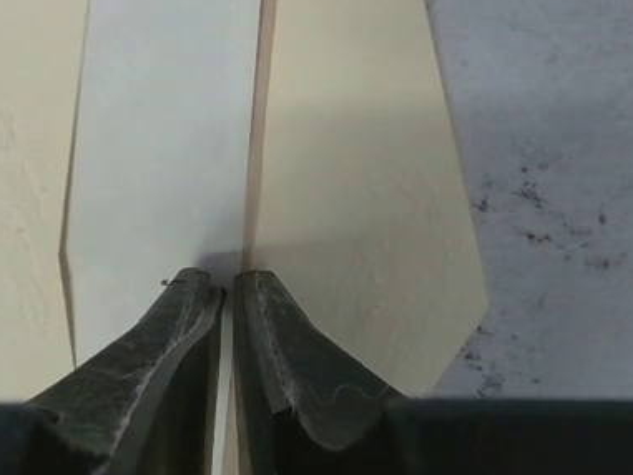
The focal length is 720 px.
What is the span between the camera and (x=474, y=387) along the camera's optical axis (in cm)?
15.5

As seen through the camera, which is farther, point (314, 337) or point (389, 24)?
point (389, 24)

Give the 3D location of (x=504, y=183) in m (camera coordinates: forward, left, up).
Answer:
(0.138, -0.034, 0.010)

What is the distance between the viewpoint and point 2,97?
0.140 metres

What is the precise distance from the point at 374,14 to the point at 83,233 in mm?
75

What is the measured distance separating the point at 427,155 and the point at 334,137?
18mm

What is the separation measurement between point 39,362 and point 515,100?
0.386 feet

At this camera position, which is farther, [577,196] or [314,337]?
[577,196]

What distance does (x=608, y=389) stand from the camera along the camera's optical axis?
0.498ft

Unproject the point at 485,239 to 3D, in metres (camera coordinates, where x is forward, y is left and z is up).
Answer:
(0.143, -0.032, 0.000)

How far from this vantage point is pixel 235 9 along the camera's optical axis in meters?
0.130

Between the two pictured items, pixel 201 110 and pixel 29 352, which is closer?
pixel 201 110

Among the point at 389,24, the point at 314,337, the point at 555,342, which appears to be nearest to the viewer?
the point at 314,337

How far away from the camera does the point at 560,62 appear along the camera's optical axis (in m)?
0.129

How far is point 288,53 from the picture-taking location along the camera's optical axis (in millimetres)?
132

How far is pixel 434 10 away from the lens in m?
0.128

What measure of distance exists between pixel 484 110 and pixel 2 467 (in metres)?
0.116

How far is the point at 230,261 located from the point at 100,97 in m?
0.042

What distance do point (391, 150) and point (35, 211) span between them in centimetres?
7.6

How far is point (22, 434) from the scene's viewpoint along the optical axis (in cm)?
3.4

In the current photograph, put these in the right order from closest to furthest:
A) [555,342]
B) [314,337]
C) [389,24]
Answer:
1. [314,337]
2. [389,24]
3. [555,342]

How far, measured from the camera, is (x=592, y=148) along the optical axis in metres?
0.134

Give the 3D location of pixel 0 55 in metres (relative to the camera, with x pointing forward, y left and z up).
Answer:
(0.137, 0.063, 0.036)
